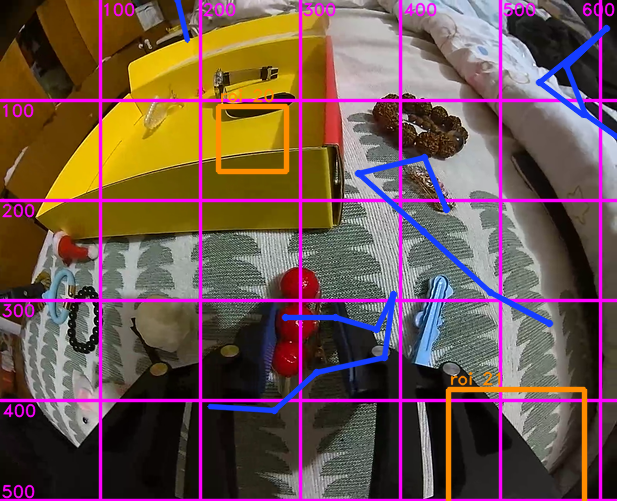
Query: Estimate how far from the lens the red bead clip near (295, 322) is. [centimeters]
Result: It's about 10.4 centimetres away.
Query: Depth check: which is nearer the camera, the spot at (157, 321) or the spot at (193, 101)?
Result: Going with the spot at (157, 321).
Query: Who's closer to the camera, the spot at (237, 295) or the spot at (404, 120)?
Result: Closer: the spot at (237, 295)
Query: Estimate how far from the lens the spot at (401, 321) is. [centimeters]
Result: That's 11.4 centimetres.
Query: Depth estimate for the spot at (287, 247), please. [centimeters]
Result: 13.2 centimetres.
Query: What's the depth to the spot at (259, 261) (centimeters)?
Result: Close to 13.2 centimetres.
